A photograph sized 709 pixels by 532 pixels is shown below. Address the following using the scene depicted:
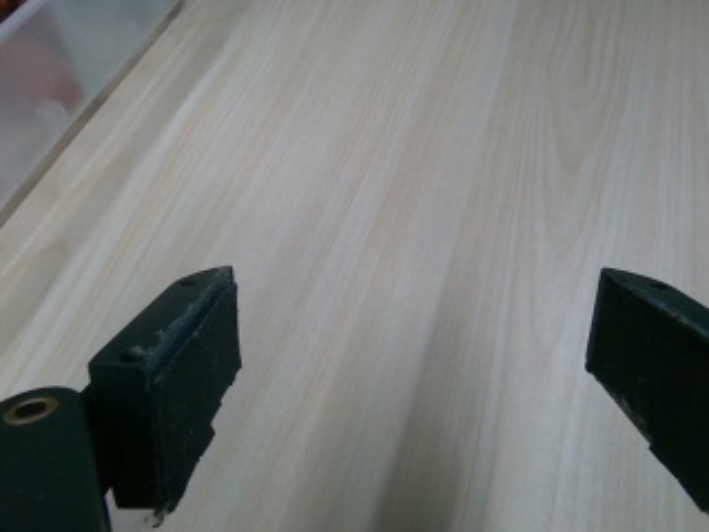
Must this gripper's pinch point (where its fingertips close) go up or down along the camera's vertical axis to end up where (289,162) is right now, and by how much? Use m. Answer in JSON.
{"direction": "up", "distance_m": 0.048}

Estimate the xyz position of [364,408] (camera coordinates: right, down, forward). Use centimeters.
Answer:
(0.3, 4.3, 14.4)

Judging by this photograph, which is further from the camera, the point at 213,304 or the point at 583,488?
the point at 583,488

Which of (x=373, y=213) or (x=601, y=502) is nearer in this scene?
(x=601, y=502)

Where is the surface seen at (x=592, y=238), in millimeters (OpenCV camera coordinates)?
(89, -10, 176)

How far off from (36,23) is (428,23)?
0.163 meters

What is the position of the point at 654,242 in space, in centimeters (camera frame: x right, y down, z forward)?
(11.3, -0.9, 17.6)

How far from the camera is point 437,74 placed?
0.216 m

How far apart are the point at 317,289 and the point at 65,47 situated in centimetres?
12.1

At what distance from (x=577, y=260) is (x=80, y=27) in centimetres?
19.6

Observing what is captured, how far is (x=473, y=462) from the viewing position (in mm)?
137

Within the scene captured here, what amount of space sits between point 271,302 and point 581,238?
0.115 meters

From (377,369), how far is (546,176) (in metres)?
0.105

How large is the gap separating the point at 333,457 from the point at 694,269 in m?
0.145

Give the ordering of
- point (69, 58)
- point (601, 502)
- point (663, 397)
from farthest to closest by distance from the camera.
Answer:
point (69, 58) > point (601, 502) > point (663, 397)

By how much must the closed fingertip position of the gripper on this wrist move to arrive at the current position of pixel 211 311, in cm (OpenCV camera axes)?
(-3.9, 0.0, -2.9)

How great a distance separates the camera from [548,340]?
15.6 centimetres

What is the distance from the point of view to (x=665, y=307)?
76 mm

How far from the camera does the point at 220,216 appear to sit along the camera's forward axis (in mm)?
176

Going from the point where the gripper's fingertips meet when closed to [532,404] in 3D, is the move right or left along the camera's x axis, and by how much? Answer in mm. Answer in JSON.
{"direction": "right", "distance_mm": 41}

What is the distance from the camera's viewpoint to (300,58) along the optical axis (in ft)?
0.715

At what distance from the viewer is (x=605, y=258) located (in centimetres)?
17.2

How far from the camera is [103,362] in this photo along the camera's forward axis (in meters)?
0.065

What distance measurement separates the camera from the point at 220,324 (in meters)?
0.088

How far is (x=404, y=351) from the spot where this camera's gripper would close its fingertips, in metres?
0.045

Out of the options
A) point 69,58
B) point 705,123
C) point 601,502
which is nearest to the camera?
point 601,502

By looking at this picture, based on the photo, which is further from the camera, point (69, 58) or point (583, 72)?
point (583, 72)
